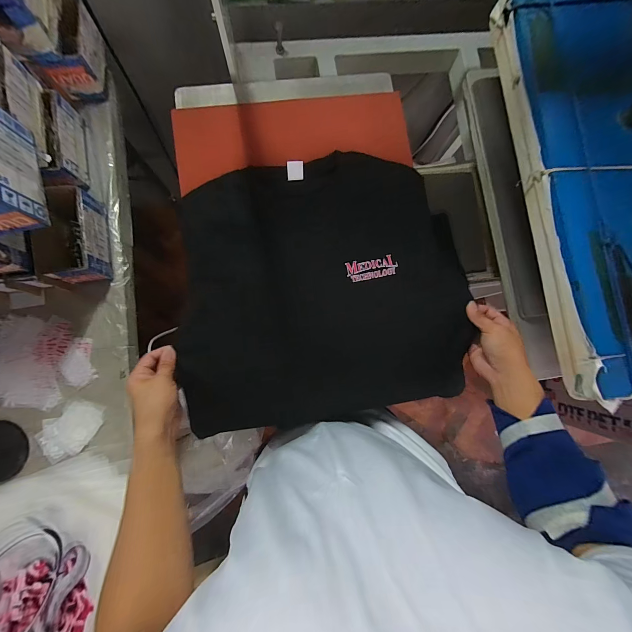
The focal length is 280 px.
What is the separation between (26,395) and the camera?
21.38 inches

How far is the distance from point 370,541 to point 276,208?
0.45 metres

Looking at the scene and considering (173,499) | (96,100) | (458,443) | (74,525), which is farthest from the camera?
(458,443)

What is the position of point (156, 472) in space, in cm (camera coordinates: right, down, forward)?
(-19.9, 19.5, 35.3)

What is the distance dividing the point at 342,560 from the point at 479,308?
410mm

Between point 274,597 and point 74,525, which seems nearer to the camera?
point 274,597

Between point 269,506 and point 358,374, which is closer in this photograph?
point 269,506

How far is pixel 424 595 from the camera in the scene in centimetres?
16.9

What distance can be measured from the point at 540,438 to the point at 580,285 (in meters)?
0.21

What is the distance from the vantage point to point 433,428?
1.38 meters

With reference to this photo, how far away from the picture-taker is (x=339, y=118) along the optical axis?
1.699 feet

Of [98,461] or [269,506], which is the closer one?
[269,506]

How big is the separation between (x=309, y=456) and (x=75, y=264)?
570mm

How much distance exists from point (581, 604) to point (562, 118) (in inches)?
21.21

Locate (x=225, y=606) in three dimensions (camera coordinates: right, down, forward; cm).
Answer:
(-6.0, 19.4, 18.9)

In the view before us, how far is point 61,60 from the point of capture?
51.8 centimetres

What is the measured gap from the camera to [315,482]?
0.31m

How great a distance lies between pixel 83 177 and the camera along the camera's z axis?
0.57 meters

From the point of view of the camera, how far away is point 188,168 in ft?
1.54

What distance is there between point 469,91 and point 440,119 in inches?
21.62

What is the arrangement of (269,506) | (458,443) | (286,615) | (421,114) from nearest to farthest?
1. (286,615)
2. (269,506)
3. (421,114)
4. (458,443)

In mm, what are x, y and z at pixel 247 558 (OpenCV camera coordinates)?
(-53, 188, 219)

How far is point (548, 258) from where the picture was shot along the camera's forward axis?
41.0cm
